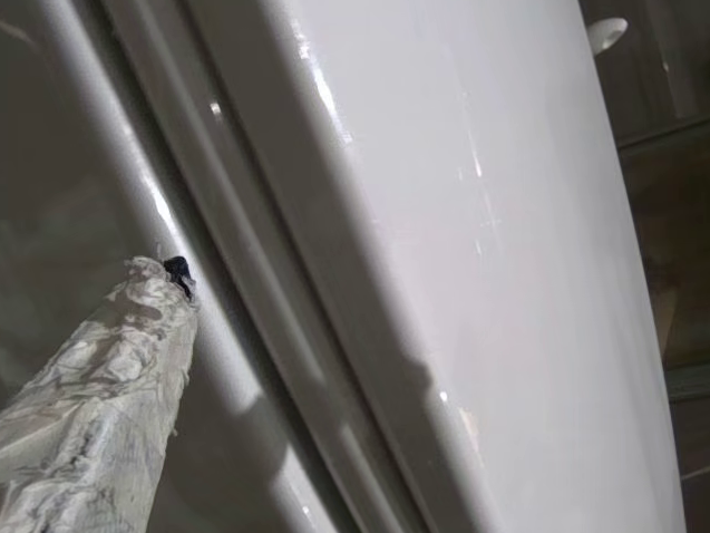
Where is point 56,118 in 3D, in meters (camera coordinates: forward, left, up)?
(0.152, 0.060, 0.030)

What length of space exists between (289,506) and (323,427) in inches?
0.89

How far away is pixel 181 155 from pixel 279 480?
0.247ft

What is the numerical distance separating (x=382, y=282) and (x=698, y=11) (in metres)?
1.39

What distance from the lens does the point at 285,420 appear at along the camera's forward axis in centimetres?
16.4

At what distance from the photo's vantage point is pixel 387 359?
0.16 meters

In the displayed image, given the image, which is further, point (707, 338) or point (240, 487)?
point (707, 338)

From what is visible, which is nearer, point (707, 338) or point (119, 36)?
point (119, 36)

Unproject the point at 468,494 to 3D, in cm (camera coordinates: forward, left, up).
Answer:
(16.8, -2.7, -5.4)

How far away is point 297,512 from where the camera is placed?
16.8cm

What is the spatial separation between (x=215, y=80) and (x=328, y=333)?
5.6 centimetres

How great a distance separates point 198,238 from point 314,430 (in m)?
0.05

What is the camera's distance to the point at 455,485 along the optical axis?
16.6 centimetres

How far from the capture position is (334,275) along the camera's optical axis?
0.507ft

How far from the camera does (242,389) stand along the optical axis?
16.0cm

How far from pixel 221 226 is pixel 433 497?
3.12 inches

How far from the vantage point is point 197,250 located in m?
0.15

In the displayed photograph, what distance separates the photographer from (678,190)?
1398 millimetres

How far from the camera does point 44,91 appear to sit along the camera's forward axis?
0.15 m

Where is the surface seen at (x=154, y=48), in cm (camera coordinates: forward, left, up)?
(14.7, 3.9, 4.2)
